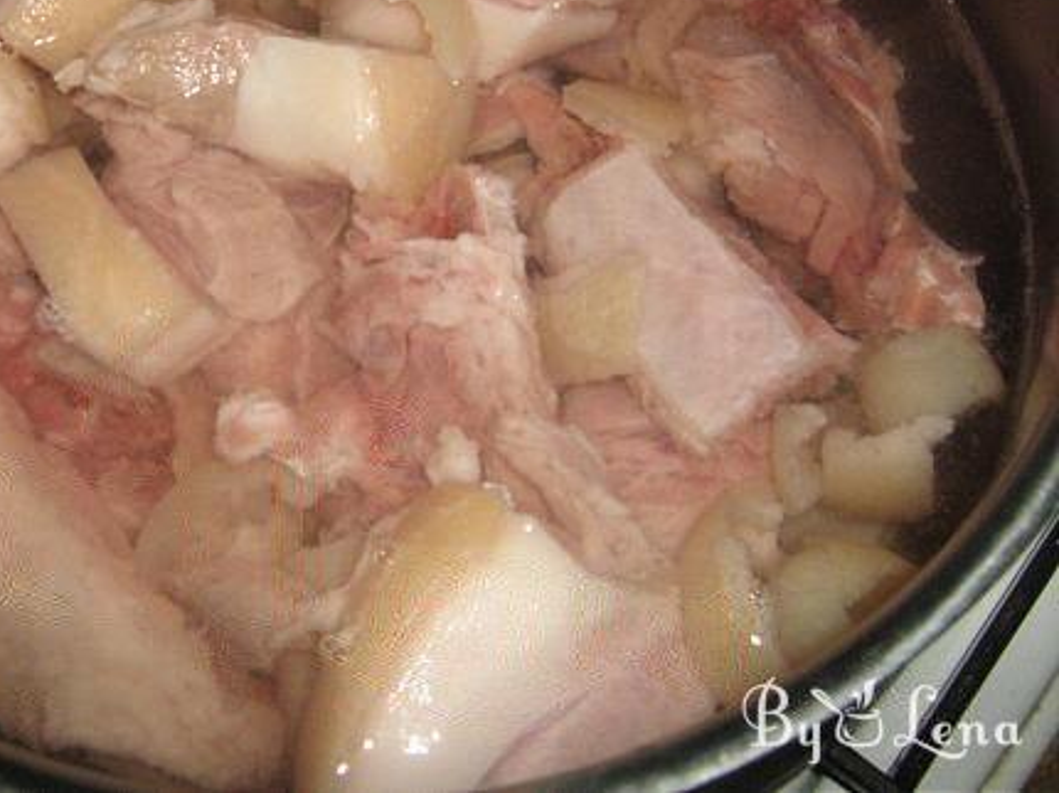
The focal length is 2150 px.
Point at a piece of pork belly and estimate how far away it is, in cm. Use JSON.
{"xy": [284, 97], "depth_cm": 35.1}
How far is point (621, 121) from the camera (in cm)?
35.6
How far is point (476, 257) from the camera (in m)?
0.340
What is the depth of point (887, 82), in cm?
36.8
